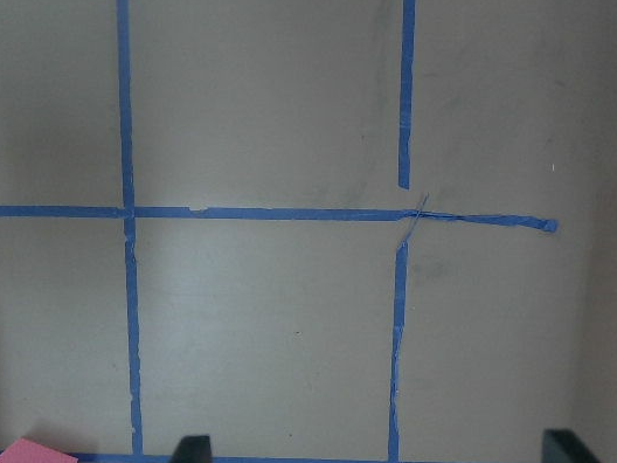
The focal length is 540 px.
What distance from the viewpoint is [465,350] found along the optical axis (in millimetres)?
481

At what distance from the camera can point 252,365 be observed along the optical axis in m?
0.496

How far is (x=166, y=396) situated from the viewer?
505mm

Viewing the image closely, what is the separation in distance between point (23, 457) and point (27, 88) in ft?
1.076

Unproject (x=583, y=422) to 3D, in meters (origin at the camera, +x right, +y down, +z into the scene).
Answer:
(0.252, 0.175, 0.481)

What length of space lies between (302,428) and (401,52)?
34.6cm

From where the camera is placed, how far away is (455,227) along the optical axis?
0.469 meters

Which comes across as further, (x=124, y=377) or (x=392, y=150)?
(x=124, y=377)

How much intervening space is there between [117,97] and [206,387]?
0.269 m

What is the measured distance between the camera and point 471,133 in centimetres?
45.9

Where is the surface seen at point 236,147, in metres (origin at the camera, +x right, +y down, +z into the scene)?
(-0.062, -0.072, 0.474)

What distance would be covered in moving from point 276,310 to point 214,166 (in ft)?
0.453

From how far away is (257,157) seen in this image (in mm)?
474

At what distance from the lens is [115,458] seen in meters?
0.515

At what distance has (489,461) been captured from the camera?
0.491 metres

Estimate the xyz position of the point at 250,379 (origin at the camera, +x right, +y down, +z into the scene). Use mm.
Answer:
(-53, 136, 498)

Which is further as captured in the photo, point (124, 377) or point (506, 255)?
point (124, 377)

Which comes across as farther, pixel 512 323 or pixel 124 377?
pixel 124 377

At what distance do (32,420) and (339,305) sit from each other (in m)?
0.311

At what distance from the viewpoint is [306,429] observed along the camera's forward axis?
500 millimetres

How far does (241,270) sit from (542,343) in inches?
10.94
